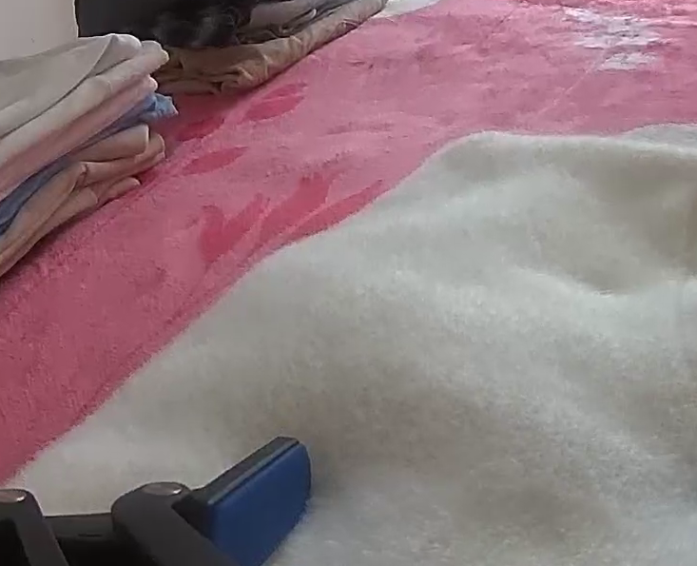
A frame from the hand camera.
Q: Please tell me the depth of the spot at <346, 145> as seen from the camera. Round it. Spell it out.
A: Fifty centimetres.
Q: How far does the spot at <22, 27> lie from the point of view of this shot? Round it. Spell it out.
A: One hundred forty centimetres.
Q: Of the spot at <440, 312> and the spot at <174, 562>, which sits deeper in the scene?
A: The spot at <440, 312>.
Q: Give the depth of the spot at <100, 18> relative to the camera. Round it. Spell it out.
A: Seventy-two centimetres.
